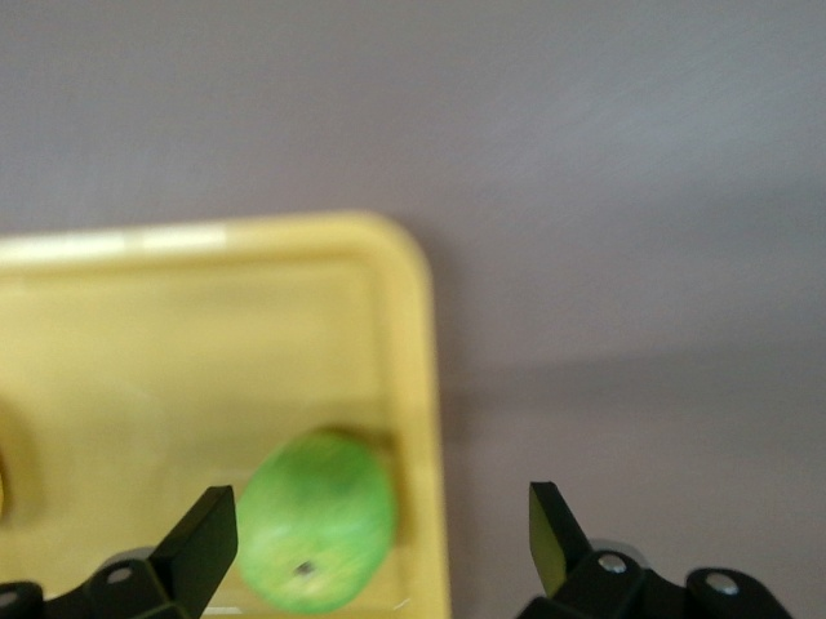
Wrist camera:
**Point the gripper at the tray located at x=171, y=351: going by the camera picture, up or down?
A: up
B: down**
A: up

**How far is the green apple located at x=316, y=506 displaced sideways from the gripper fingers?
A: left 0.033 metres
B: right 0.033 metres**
A: left 0.033 metres

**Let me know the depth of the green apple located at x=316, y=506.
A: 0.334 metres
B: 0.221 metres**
B: 0.221 metres

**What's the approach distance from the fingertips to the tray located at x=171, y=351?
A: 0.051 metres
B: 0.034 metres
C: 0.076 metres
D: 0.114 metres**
D: 0.114 metres

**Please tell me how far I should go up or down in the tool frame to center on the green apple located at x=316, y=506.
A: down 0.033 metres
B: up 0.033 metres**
A: down 0.033 metres

